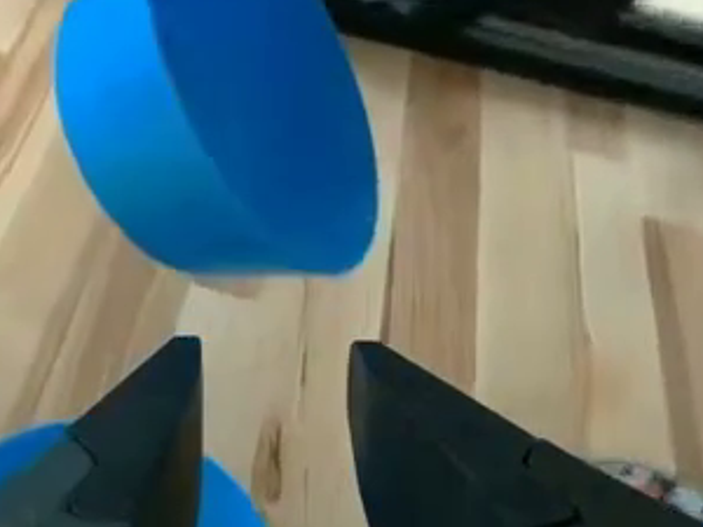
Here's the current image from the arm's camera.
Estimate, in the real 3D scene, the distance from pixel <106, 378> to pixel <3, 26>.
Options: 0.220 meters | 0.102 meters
0.220 meters
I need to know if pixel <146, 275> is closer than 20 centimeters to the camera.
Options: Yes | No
No
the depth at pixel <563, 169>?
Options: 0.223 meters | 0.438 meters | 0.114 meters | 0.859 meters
0.438 meters
